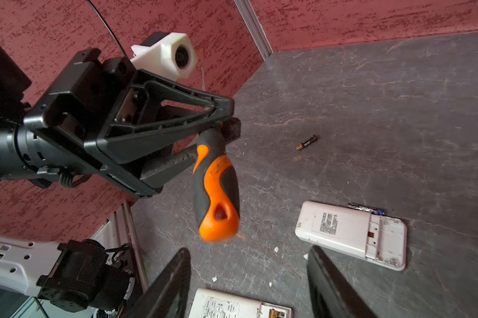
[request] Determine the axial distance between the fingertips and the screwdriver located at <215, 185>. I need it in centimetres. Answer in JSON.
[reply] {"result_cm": 2.2}
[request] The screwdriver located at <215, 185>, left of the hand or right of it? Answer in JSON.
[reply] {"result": "left"}
